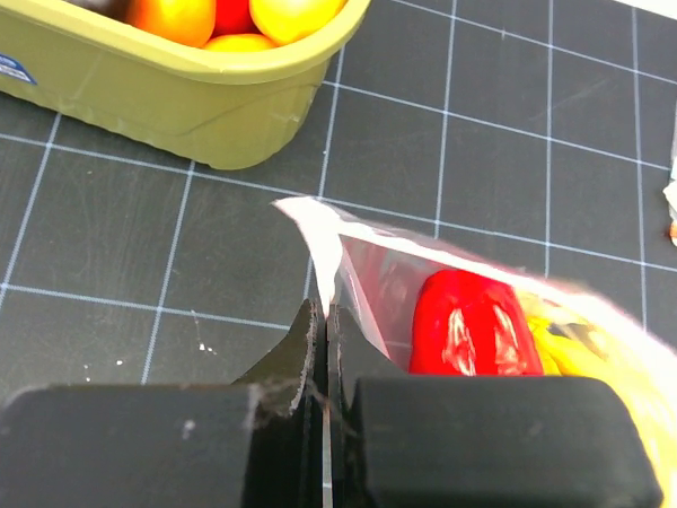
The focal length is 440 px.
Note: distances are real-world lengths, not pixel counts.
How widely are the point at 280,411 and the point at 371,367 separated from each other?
0.051 metres

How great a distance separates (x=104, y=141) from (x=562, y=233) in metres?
0.399

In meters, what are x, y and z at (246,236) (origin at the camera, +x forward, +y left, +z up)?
(0.344, 0.071, 0.014)

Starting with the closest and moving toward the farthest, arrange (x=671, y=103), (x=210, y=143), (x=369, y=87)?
(x=210, y=143) → (x=369, y=87) → (x=671, y=103)

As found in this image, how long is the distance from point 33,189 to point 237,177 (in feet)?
0.480

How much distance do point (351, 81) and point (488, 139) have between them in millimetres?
137

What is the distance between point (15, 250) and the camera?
306 millimetres

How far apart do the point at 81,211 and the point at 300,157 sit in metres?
0.171

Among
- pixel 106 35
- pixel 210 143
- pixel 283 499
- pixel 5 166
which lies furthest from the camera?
pixel 5 166

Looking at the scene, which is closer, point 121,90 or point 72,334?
point 121,90

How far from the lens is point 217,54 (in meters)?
0.188

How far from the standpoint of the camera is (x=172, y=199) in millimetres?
338

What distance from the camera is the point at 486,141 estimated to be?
16.27 inches

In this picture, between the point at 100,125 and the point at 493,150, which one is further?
the point at 493,150

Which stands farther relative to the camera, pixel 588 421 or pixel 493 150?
pixel 493 150

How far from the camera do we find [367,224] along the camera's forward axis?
1.203 feet

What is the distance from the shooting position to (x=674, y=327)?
0.411 m

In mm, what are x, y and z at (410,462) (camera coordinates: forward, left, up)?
(30, -5, -14)

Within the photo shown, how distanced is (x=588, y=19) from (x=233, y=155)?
42.2 cm

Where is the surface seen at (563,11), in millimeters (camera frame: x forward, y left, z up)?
(473, -240, 258)

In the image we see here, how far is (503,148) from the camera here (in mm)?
416

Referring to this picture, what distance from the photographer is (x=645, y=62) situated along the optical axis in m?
0.482

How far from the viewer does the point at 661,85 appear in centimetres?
47.9
